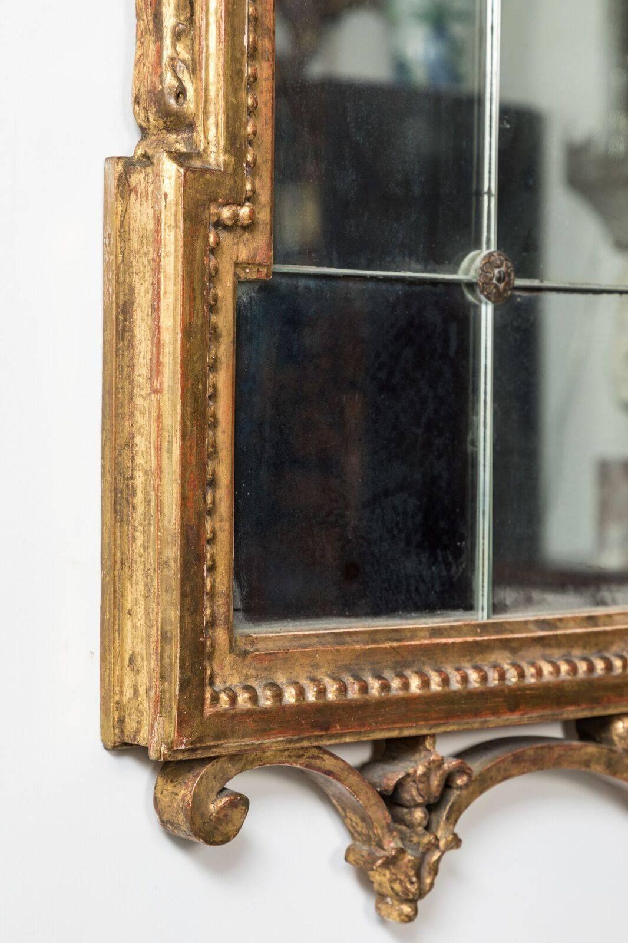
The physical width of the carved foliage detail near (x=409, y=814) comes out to 7 cm.
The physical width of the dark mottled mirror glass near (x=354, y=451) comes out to 15 cm.
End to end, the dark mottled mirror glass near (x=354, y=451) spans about 22 cm.
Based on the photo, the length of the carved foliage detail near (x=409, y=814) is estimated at 12 cm.
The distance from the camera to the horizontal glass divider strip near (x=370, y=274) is 129 cm.
